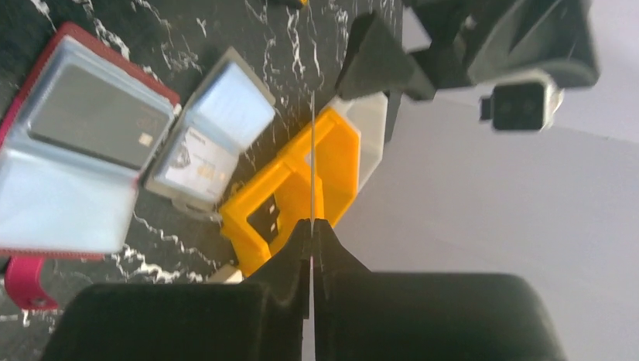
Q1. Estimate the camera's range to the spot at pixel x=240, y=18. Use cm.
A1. 34.2 centimeters.

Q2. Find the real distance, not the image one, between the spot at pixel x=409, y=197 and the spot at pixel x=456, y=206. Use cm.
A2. 10.9 centimeters.

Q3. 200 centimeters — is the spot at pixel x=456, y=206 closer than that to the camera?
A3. Yes.

